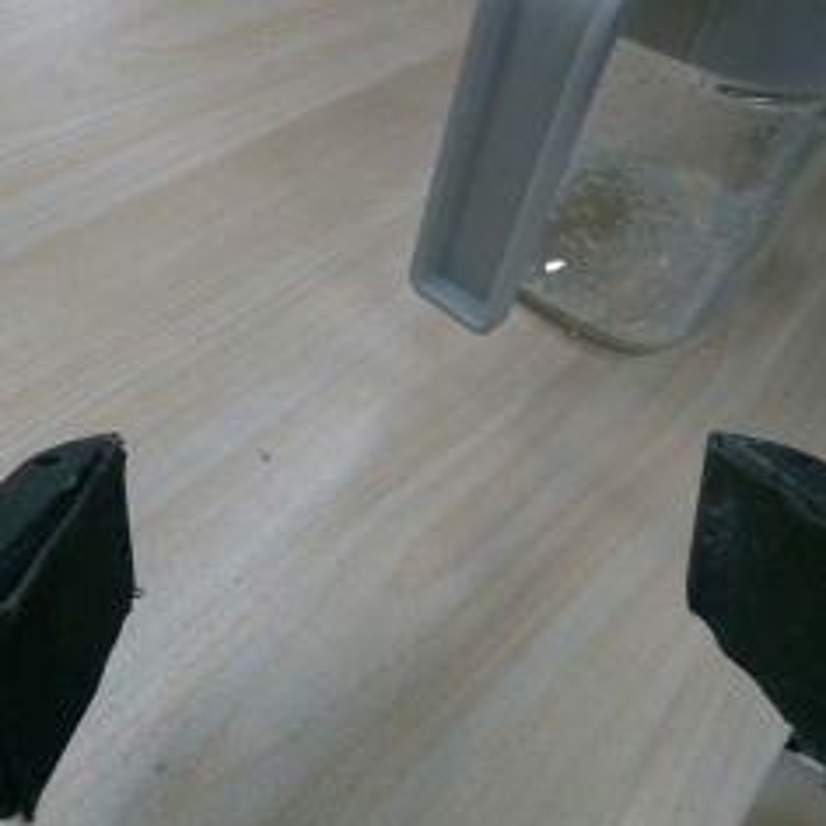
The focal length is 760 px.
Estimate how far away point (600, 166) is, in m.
0.15
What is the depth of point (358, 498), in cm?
15.2
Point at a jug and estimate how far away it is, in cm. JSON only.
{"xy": [614, 183], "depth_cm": 15.3}
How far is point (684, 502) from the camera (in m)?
0.16
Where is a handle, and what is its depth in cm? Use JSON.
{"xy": [544, 43], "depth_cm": 11.6}
